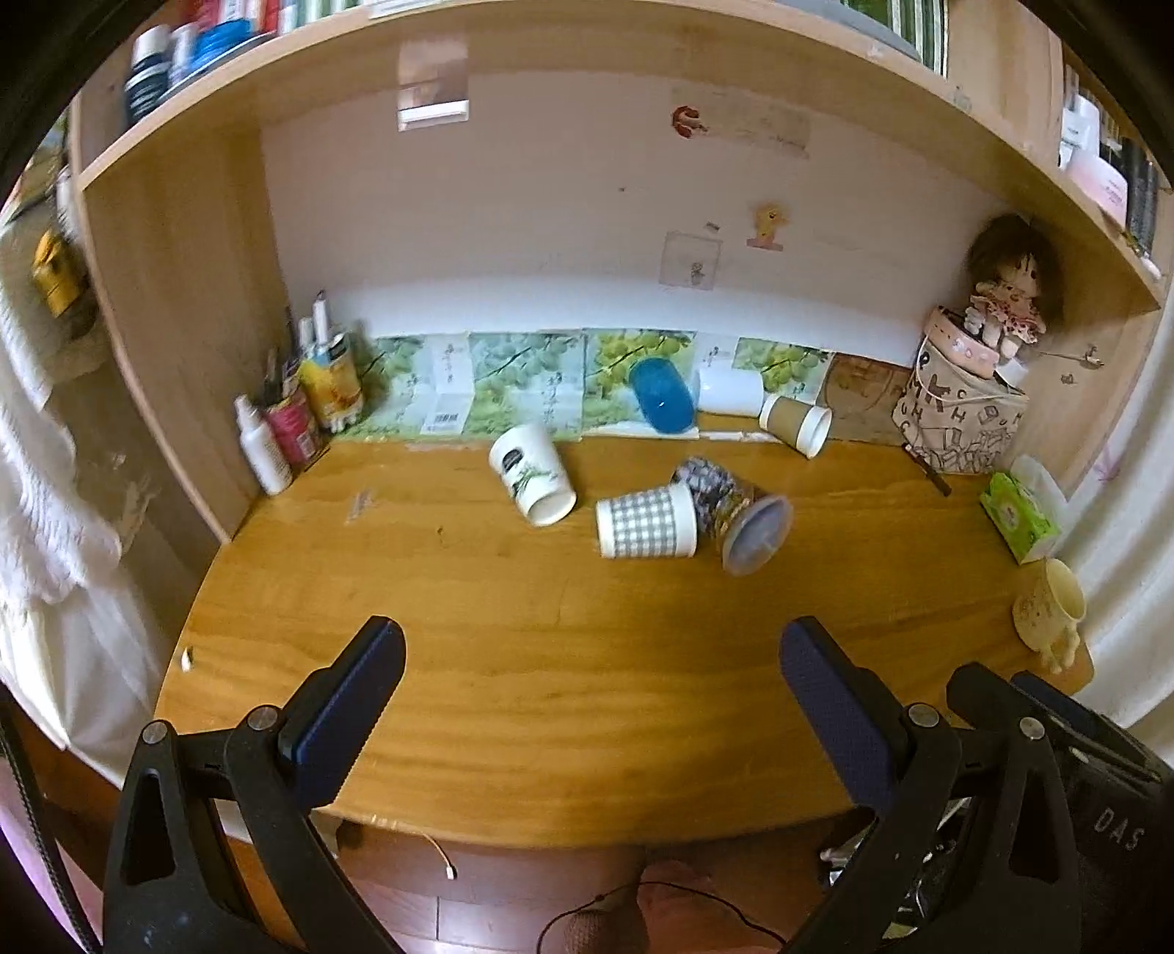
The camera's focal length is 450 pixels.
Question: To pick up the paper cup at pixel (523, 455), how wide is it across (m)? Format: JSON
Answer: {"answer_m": 0.060}

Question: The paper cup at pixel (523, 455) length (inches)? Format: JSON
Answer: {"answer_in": 4.3}

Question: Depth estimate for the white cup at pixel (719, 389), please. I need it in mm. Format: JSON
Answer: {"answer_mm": 600}

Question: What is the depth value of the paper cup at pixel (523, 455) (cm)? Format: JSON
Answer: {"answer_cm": 46.6}

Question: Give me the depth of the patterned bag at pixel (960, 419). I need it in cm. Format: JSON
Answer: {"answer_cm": 49.1}

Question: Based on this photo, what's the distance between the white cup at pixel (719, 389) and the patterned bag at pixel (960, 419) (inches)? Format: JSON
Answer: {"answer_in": 15.0}

